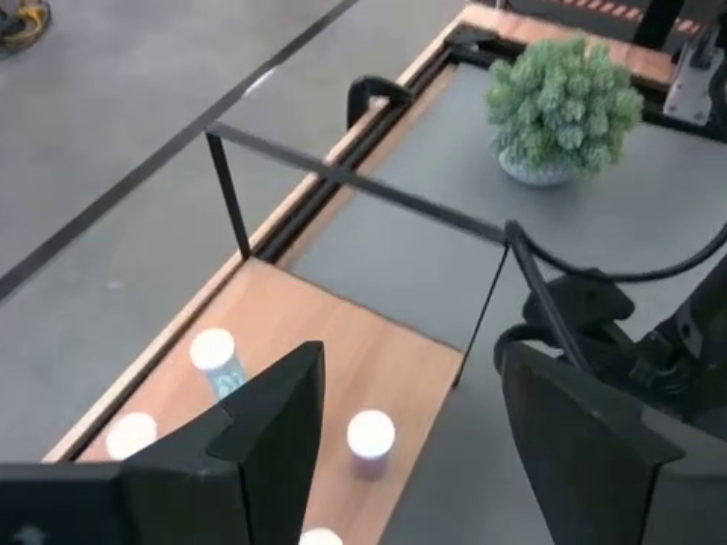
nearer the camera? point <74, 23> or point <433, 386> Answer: Point <433, 386>.
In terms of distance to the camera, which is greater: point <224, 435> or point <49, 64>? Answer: Point <49, 64>.
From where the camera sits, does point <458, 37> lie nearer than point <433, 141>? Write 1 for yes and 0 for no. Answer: 0
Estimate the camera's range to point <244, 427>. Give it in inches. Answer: 2.6 inches.
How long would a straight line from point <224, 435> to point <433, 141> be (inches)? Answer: 21.8 inches.
